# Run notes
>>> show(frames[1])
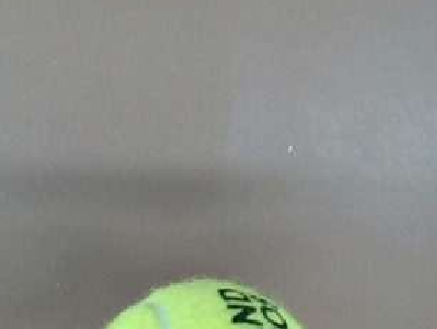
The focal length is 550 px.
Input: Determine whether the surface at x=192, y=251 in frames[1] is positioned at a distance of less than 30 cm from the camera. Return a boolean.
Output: false
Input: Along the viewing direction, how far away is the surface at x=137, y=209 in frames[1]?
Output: Maybe 46.3 cm.
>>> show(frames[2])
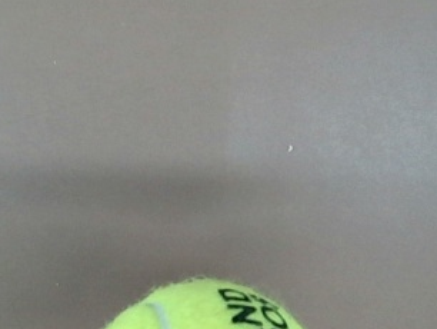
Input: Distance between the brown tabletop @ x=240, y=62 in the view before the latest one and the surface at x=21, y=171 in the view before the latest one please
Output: ~20.6 cm
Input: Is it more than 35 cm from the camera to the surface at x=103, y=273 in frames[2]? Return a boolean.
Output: true
